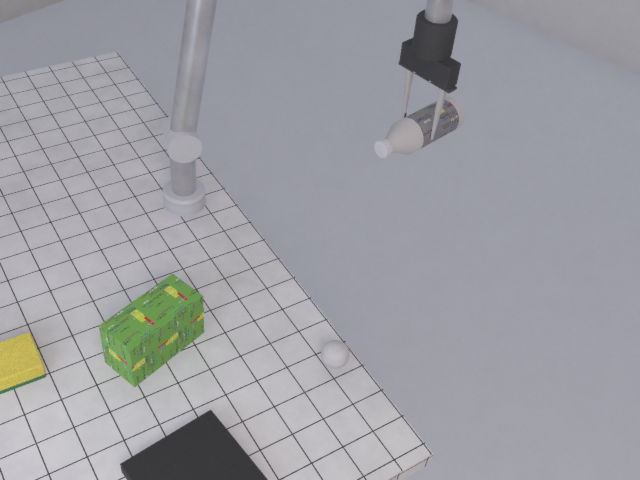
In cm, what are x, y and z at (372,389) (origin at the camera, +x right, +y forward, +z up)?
(7.2, 105.3, -20.6)

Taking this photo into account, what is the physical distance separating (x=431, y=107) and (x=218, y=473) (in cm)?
73.1

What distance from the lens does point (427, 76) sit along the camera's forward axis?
4.058 feet

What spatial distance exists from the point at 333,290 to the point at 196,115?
1.284m

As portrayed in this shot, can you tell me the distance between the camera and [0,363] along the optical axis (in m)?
0.996

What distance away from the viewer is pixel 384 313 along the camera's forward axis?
2.322 metres

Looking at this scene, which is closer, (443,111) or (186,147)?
(186,147)

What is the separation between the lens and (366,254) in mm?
2499

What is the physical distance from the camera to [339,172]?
109.96 inches

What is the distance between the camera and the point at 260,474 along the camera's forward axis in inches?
36.37

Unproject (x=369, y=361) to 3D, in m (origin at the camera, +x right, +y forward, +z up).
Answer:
(0.141, 2.186, -0.347)

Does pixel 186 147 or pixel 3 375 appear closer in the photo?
pixel 3 375

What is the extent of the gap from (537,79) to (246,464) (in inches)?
112.19

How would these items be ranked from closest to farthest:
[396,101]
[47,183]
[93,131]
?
[47,183], [93,131], [396,101]

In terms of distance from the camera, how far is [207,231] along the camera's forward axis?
49.12 inches

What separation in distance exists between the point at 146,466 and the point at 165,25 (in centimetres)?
284.9

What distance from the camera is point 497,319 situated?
2345 mm

